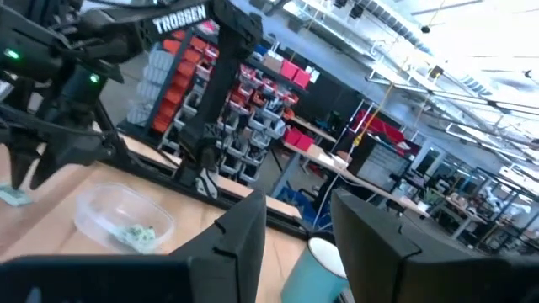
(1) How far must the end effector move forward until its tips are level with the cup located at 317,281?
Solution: 25cm
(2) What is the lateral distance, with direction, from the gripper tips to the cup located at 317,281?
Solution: 6cm to the right
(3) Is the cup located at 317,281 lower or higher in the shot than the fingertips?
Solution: lower
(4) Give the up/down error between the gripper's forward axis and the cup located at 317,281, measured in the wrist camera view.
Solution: 30cm down
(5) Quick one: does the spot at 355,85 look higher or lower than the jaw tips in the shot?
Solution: higher
